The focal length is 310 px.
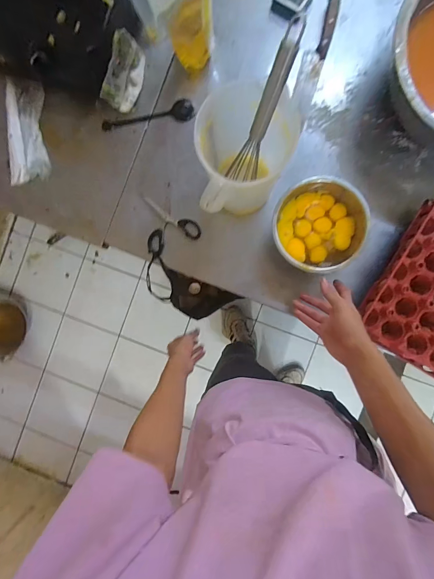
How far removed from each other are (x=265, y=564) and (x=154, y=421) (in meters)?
0.297

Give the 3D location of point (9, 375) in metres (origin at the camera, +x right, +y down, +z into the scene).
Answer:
(-1.104, 0.458, 1.621)

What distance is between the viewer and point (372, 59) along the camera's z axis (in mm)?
648

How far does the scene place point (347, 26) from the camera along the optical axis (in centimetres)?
64.3

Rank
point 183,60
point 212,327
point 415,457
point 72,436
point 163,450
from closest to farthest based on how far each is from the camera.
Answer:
1. point 415,457
2. point 163,450
3. point 183,60
4. point 212,327
5. point 72,436

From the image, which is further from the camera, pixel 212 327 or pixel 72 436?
pixel 72 436

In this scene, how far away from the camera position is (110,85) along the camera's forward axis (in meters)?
0.620

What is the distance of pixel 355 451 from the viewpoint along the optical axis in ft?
1.422

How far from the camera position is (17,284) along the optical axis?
1617 millimetres

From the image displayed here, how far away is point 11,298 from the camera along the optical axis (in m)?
1.604

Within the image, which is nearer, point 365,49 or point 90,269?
point 365,49

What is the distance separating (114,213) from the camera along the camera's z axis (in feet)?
2.224

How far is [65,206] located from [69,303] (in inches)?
43.18

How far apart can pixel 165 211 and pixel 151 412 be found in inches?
15.97

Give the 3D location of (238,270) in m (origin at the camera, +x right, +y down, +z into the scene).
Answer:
(0.047, -0.042, 0.691)

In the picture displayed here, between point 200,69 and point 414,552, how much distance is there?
0.824 meters

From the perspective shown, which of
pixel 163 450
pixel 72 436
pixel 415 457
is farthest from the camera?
pixel 72 436

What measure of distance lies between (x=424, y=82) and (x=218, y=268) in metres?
0.660

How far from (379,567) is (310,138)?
679 millimetres

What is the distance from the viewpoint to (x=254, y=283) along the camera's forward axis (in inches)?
26.98

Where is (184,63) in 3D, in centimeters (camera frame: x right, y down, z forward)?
(-6.5, -45.4, 63.4)

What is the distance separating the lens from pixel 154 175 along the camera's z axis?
67.6 centimetres
